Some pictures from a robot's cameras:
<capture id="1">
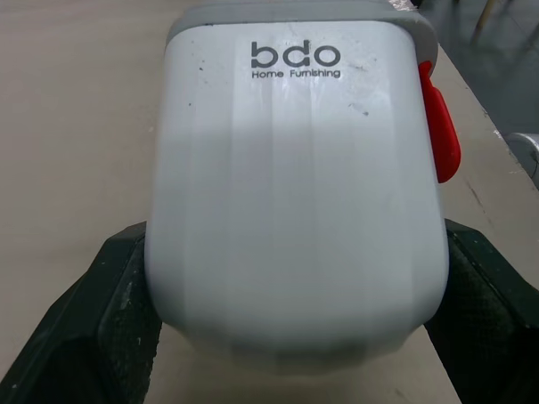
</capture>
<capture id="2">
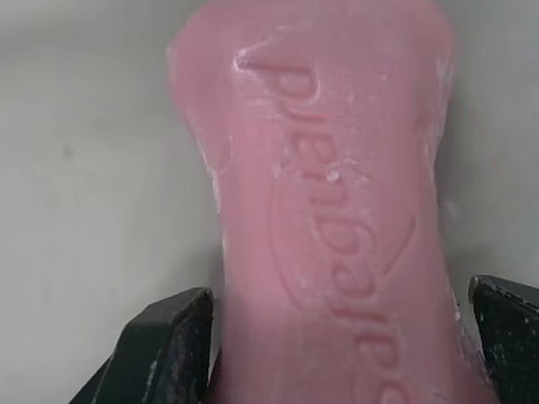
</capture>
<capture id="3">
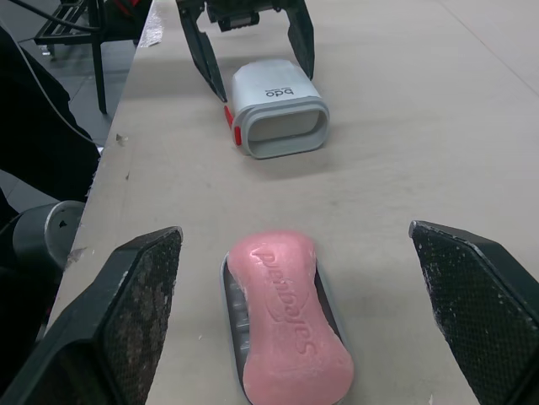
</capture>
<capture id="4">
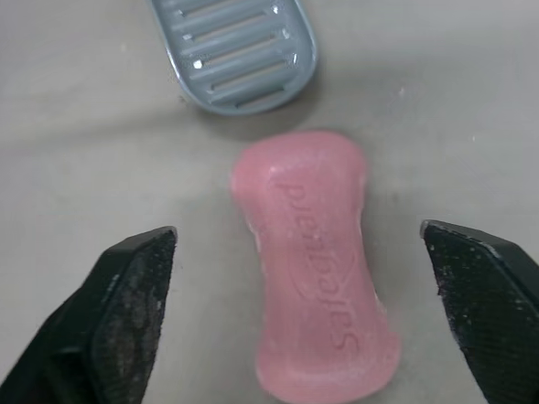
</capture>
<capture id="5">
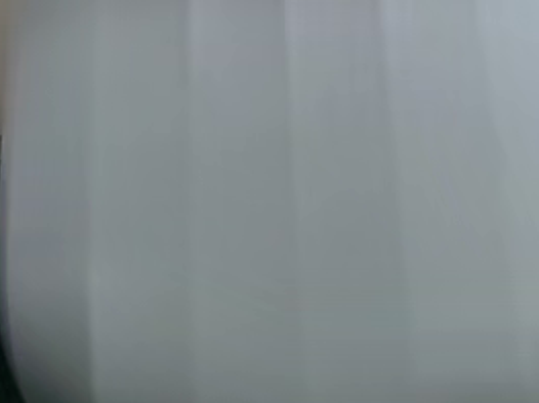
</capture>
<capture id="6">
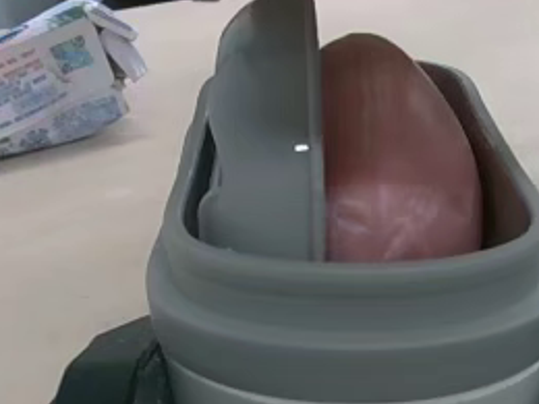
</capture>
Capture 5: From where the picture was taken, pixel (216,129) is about 2.5in away.
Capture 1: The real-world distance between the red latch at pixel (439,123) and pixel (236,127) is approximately 2.1in.
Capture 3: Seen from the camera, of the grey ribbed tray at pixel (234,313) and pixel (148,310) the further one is the grey ribbed tray at pixel (234,313).
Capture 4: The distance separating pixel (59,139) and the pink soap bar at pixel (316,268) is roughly 4.5in.
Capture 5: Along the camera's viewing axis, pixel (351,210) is 2.5in out.
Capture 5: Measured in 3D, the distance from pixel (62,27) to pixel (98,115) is 0.4in.
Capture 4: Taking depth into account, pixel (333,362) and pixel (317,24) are 5.2in apart.
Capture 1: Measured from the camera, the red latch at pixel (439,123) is 3.5in away.
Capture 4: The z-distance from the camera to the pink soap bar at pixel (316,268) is 4.4in.
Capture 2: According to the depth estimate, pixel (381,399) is 3.1in from the camera.
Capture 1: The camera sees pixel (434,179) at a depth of 2.8in.
